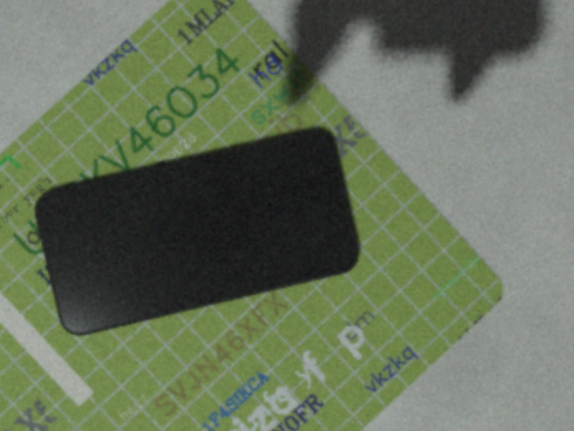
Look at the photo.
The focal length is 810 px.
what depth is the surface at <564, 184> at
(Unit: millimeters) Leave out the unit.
437
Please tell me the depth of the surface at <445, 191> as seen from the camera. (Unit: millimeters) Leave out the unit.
432
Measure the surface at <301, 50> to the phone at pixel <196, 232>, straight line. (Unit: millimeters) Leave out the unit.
109
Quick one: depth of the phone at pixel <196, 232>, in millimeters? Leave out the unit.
412
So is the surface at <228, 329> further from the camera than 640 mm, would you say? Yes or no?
no
